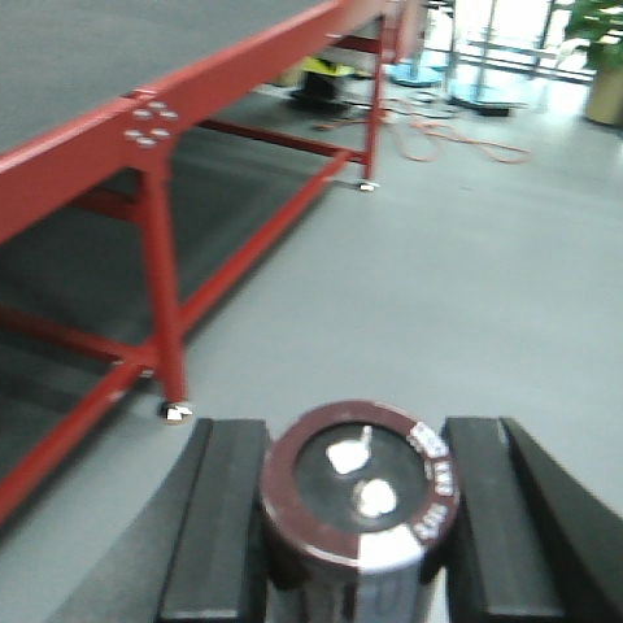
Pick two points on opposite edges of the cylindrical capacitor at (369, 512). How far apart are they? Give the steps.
Actual span ≈ 2.9 cm
Edges: (264, 512), (456, 512)
Span in the image = 456 - 264 = 192 px
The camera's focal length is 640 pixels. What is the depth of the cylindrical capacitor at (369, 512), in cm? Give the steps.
Depth = focal length · actual span / span in the image = 640 · 2.9 / 192 = 9.7 cm
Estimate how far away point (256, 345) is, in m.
1.73
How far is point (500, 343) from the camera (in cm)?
177.8
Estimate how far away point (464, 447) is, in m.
0.11
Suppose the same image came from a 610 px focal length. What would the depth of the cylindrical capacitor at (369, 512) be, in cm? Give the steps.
Depth = focal length · actual span / span in the image = 610 · 2.9 / 192 = 9.2 cm
